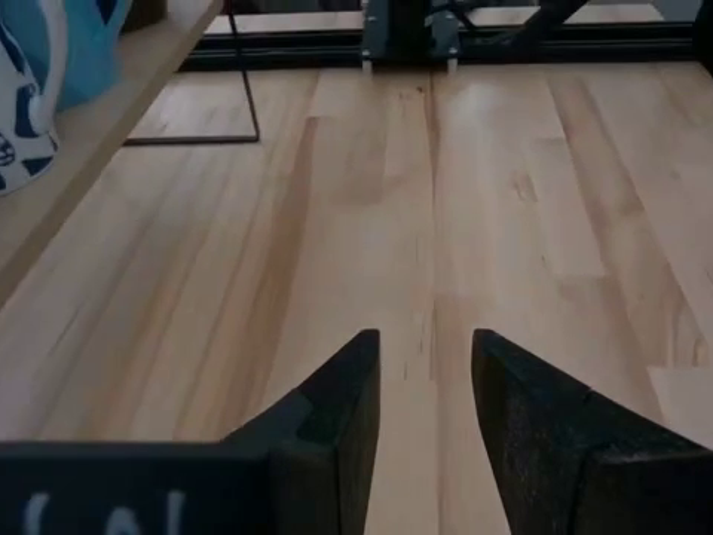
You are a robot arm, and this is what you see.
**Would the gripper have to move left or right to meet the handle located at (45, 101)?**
Left

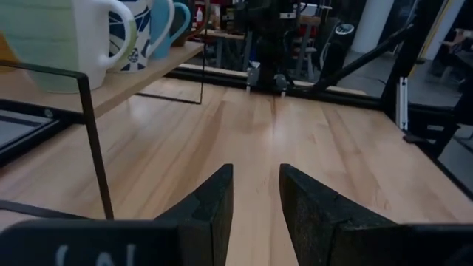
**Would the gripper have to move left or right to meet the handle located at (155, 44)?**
Left

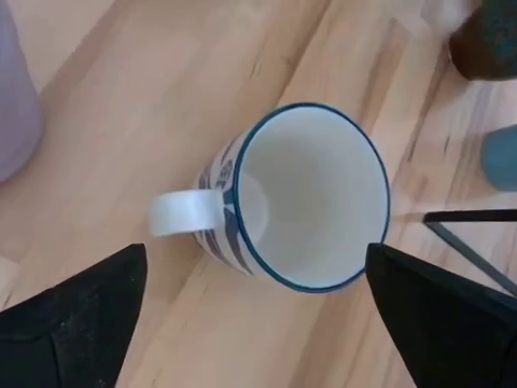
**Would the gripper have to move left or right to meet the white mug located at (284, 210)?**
Right

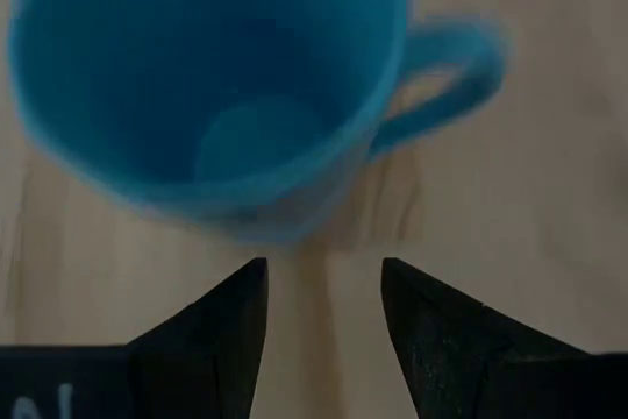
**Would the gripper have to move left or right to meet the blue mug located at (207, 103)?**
Left

